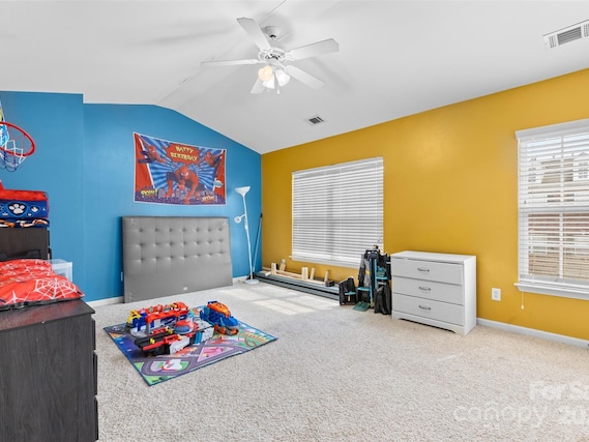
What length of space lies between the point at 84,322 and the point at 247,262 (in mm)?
4234

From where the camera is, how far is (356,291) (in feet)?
13.0

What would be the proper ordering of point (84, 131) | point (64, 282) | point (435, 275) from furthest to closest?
point (84, 131) > point (435, 275) > point (64, 282)

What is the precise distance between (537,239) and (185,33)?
3544 mm

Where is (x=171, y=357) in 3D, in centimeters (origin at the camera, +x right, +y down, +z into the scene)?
(-97, 108, 249)

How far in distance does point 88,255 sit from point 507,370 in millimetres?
4553

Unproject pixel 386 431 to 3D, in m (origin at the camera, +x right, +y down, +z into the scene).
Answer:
(0.49, 1.11, 1.61)

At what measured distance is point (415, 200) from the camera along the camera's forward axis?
3604 mm

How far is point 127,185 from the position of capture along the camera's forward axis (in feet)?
13.9

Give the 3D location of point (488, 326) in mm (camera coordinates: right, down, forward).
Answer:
(1951, 1061, 3036)

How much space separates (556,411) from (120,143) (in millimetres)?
4994

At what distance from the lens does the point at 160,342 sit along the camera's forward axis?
252cm

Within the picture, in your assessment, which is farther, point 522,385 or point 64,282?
point 522,385

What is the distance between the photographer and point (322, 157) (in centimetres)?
463

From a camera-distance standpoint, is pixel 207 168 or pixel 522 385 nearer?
pixel 522 385

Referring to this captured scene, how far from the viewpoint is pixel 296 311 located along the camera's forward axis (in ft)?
12.1

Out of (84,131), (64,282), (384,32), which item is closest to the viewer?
(64,282)

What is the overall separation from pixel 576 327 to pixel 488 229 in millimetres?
1060

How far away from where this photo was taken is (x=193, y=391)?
203 centimetres

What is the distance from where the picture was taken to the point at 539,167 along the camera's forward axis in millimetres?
2736

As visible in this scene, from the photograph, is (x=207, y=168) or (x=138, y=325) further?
(x=207, y=168)

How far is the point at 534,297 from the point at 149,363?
3.36 metres

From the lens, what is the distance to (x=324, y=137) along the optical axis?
4545 mm
